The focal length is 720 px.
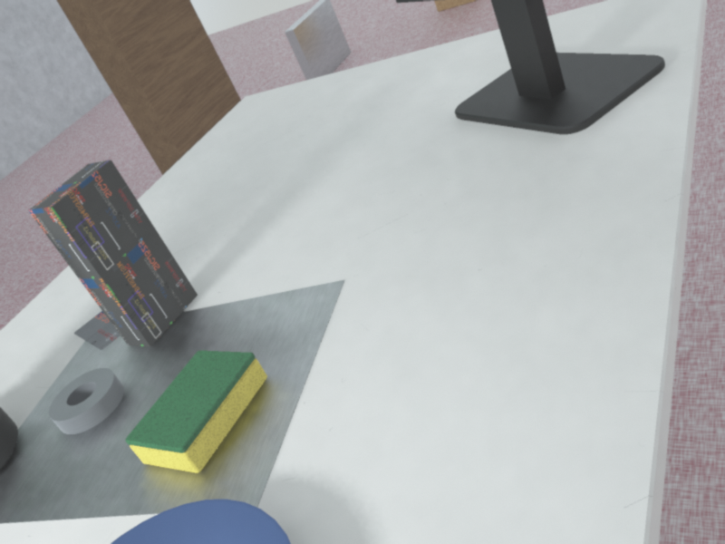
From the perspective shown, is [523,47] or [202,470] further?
[523,47]

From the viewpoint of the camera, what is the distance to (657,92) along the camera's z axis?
79.3 centimetres

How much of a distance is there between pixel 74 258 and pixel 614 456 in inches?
21.18

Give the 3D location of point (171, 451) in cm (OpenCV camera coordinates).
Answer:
(-15.0, 14.0, 56.8)

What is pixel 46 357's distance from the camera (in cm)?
85.0

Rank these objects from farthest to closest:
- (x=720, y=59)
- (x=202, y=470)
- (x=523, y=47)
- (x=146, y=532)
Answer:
(x=720, y=59) > (x=523, y=47) > (x=202, y=470) > (x=146, y=532)

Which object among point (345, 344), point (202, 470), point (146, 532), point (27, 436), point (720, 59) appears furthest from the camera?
point (720, 59)

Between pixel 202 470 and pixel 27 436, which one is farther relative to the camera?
pixel 27 436

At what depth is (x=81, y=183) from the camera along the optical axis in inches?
27.86

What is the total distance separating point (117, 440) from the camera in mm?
657

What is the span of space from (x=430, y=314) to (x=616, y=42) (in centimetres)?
53.7

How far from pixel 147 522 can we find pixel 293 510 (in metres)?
0.11

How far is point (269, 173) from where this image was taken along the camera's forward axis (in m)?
1.05

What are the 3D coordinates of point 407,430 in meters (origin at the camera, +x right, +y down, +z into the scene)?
(0.033, 0.115, 0.526)

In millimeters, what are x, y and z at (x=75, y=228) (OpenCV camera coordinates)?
(-278, -42, 701)

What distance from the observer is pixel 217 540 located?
49.5cm

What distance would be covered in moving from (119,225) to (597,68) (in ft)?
1.92

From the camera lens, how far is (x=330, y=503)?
0.50 meters

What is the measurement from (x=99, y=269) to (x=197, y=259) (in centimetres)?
19.5

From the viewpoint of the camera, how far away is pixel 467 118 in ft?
3.03

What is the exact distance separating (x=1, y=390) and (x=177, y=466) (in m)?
0.36

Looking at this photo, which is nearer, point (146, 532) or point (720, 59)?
point (146, 532)

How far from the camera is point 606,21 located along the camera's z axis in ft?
3.34
